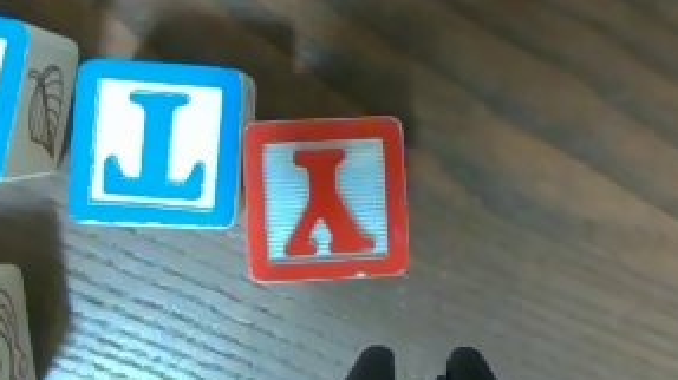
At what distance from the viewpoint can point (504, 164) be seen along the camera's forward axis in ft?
0.578

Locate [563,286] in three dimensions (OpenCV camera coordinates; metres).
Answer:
(0.053, 0.023, 0.179)

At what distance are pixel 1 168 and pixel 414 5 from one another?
0.091 m

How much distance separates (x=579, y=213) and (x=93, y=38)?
0.117 m

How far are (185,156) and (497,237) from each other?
0.245 feet

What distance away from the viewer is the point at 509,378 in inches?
7.09

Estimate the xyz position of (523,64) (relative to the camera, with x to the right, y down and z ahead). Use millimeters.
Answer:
(43, -29, 174)

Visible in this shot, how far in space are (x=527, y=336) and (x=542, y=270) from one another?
1.6cm

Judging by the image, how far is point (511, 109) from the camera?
0.575 ft

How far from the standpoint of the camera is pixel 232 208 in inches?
5.72

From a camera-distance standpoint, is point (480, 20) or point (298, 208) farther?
point (480, 20)

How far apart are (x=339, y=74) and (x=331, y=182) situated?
0.038m

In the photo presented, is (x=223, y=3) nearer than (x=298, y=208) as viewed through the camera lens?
No

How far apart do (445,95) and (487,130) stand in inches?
0.51

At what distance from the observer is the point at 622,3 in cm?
17.4

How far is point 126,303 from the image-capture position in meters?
0.177

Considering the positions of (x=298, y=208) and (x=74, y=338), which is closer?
(x=298, y=208)

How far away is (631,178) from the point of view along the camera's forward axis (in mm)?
177

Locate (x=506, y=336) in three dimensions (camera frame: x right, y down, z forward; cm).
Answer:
(3.9, 3.4, 17.9)

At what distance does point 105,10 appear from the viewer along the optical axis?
172 millimetres

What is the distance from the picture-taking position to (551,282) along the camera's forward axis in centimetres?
17.8
